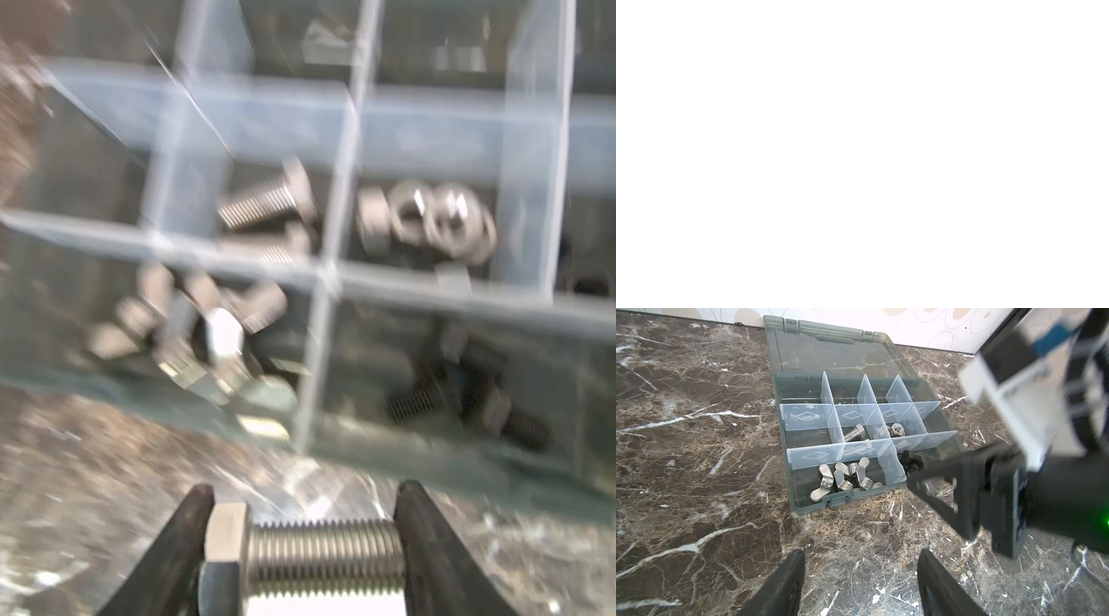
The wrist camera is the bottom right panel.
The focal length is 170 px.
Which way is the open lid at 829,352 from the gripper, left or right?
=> Left
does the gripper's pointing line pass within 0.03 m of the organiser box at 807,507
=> No
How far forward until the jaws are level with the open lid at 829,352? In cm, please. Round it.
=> 38 cm
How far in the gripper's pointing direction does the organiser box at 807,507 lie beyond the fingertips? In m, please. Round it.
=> 0.09 m
